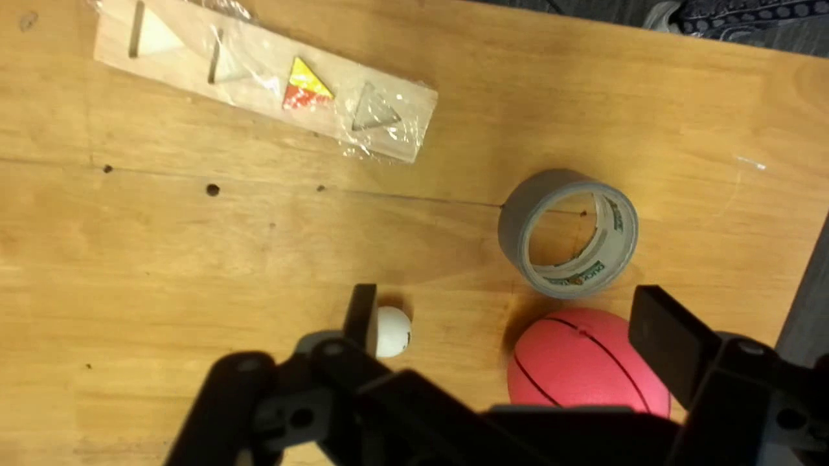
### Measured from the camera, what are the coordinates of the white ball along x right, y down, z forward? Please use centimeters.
(-1.8, 6.5, 36.7)

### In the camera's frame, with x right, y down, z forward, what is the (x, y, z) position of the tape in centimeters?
(11.9, 3.5, 37.4)

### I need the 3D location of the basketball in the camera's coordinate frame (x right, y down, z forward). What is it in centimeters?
(11.0, 8.9, 32.4)

